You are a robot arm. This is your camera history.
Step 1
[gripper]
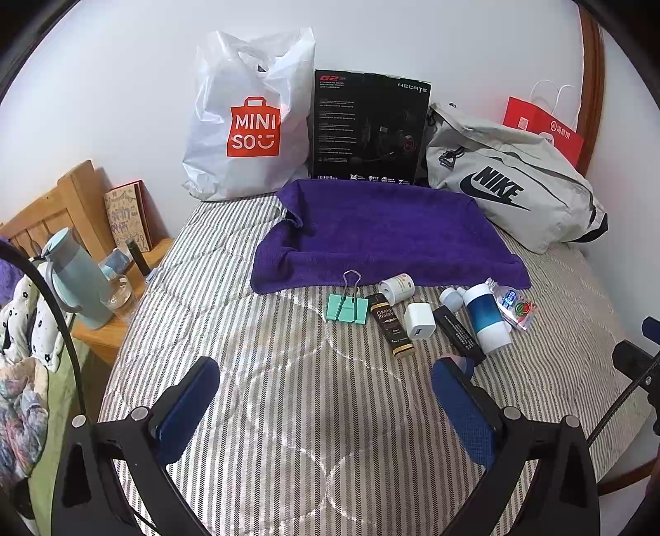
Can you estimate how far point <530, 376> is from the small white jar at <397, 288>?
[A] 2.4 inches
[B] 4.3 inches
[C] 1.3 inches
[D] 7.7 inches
[D] 7.7 inches
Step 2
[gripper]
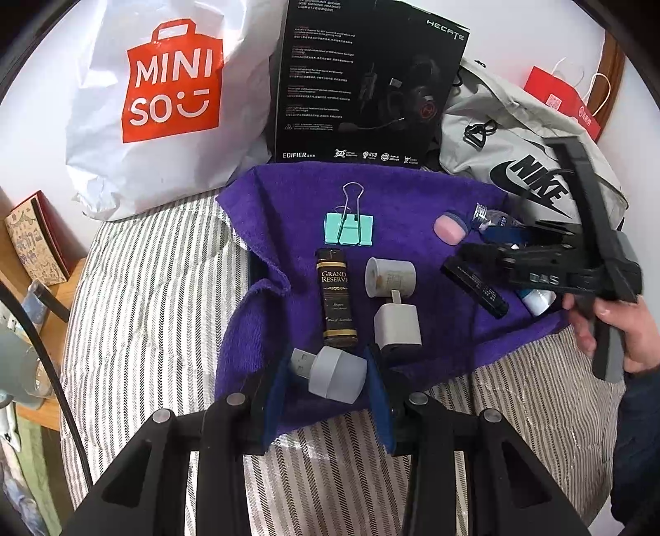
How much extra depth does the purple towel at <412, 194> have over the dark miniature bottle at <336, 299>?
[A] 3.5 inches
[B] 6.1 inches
[A] 3.5 inches
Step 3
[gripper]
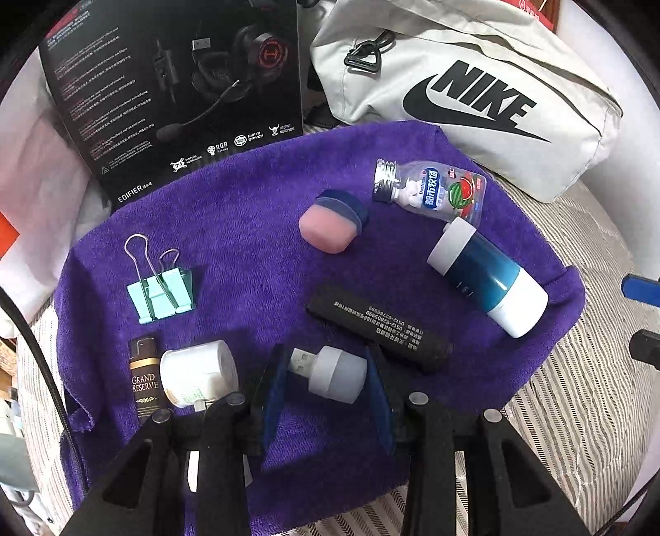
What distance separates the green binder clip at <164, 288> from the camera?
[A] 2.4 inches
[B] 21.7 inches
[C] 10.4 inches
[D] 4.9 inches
[D] 4.9 inches
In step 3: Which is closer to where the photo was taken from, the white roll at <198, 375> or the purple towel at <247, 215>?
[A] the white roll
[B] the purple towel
[A] the white roll
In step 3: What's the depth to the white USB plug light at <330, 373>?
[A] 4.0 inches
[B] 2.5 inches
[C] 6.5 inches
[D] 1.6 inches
[A] 4.0 inches
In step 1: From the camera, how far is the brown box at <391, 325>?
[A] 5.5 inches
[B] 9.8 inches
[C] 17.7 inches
[B] 9.8 inches
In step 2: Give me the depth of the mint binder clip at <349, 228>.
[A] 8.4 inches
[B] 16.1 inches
[A] 8.4 inches
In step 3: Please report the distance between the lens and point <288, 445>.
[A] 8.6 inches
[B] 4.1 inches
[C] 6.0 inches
[B] 4.1 inches
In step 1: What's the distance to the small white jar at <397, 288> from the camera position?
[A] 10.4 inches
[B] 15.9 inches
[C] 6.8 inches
[A] 10.4 inches
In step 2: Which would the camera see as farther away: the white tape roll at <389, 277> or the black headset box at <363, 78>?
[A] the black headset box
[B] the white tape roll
[A] the black headset box
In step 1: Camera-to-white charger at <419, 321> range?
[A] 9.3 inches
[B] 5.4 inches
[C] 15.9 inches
[A] 9.3 inches
